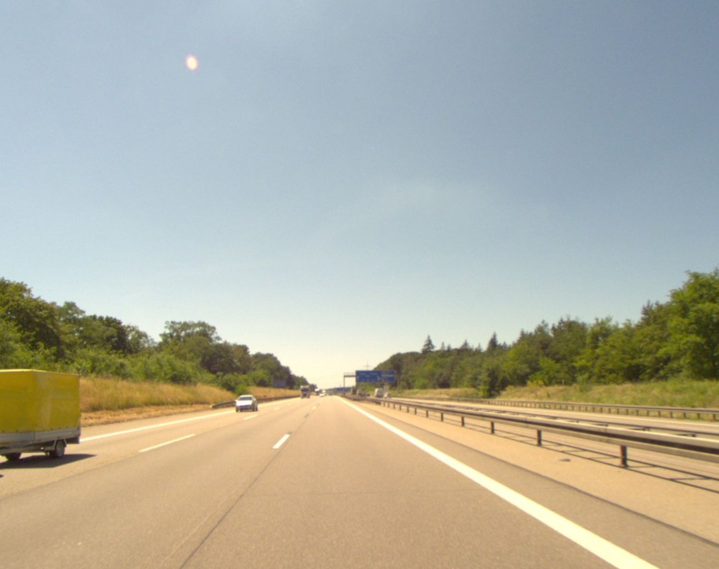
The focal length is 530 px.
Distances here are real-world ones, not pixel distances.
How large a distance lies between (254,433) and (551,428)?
40.2 ft

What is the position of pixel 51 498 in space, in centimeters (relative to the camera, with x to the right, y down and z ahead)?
(-517, 351, 782)

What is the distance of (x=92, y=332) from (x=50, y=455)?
157 feet

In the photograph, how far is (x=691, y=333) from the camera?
51.9 m

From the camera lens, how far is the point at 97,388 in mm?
34544

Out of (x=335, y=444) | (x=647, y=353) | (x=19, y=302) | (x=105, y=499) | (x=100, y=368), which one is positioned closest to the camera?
(x=105, y=499)

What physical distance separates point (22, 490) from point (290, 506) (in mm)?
5387

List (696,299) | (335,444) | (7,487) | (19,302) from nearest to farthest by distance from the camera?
(7,487)
(335,444)
(19,302)
(696,299)

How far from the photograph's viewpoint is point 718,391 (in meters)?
38.7

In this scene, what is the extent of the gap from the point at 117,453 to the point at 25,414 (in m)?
3.31

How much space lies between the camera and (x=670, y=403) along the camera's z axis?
4139cm

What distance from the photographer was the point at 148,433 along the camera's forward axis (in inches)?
823

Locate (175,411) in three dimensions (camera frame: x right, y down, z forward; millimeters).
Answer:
(-15874, 10708, 42337)

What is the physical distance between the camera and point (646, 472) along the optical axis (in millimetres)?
9637

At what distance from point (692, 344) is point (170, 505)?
192ft

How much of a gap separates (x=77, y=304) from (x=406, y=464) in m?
52.4

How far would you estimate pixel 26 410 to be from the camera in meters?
11.5

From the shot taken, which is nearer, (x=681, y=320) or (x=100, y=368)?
(x=100, y=368)

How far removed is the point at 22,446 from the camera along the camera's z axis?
11310 millimetres

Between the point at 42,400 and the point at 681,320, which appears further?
the point at 681,320

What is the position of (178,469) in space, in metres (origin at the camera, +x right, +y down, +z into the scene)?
(-4.09, 4.08, 10.86)

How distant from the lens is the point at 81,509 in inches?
271

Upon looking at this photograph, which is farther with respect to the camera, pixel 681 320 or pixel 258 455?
pixel 681 320
